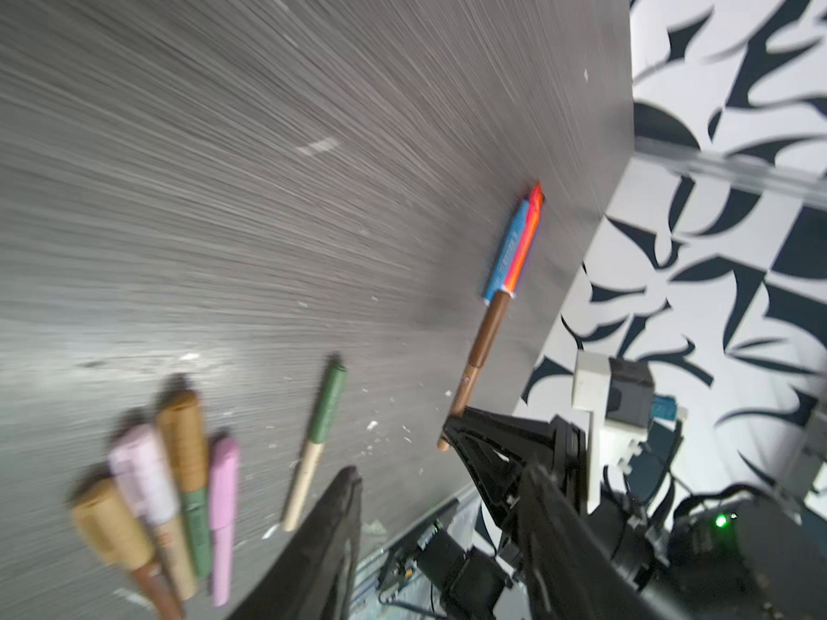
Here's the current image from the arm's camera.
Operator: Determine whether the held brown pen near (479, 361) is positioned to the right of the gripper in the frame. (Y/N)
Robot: Y
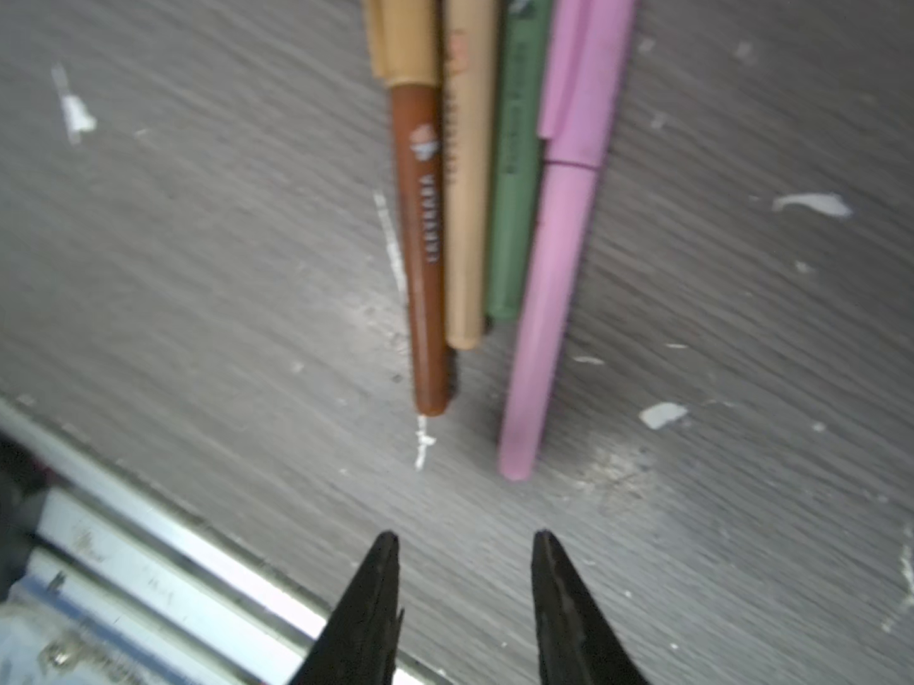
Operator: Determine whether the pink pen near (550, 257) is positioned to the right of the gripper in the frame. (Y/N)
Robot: Y
